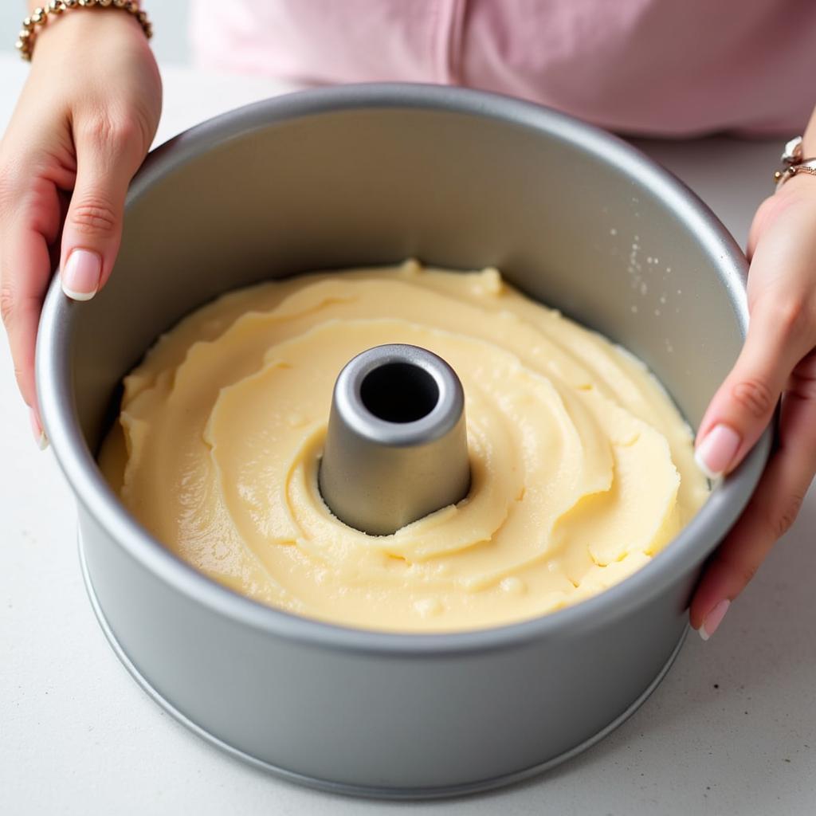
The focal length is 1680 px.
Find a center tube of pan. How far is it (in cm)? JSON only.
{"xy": [394, 439], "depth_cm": 54.1}
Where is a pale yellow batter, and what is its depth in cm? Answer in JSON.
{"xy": [460, 559], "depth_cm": 56.2}
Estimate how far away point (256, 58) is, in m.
0.737
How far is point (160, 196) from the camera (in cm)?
59.5
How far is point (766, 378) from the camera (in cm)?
52.1
